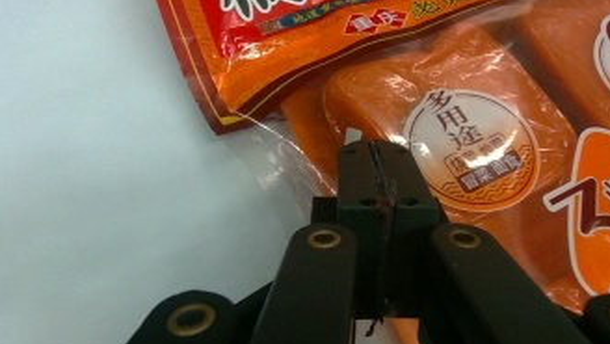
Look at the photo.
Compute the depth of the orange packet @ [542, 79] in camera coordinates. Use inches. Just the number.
3.9
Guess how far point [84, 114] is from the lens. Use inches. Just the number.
5.1
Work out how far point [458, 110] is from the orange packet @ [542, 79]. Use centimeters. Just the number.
2.8
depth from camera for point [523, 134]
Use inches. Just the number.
3.6
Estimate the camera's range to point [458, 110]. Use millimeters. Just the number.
92
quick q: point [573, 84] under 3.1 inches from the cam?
no
